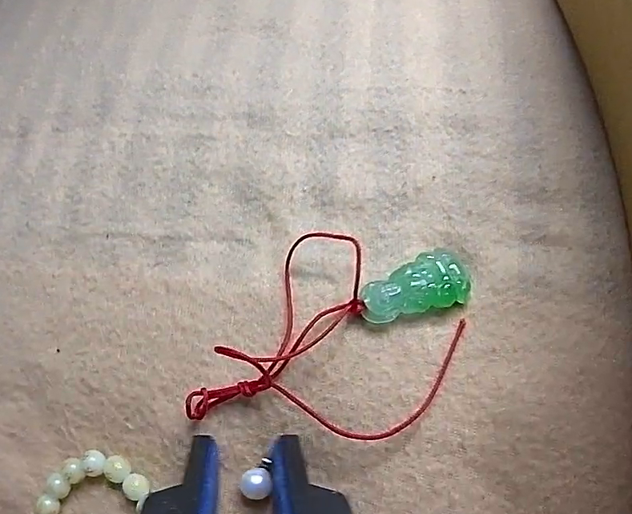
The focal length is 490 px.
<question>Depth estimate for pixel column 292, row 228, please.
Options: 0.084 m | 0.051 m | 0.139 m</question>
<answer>0.139 m</answer>
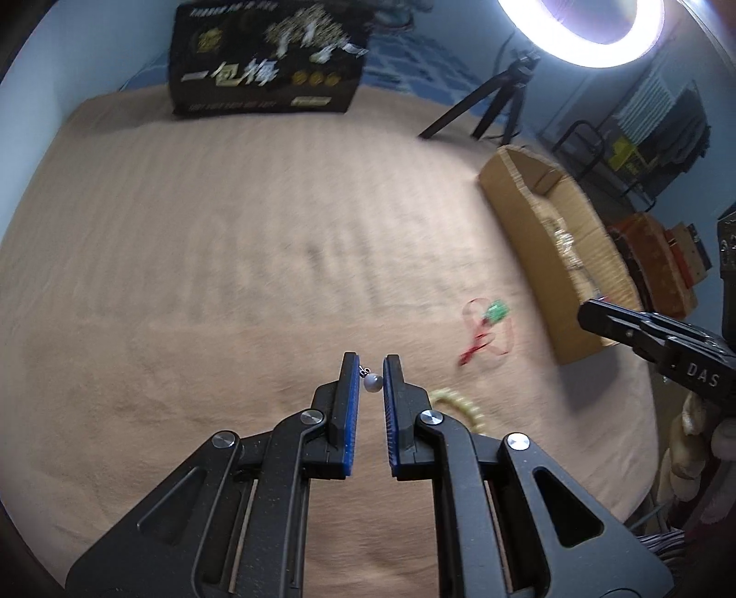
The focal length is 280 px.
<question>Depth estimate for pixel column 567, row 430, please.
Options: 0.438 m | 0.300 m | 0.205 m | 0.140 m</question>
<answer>0.205 m</answer>
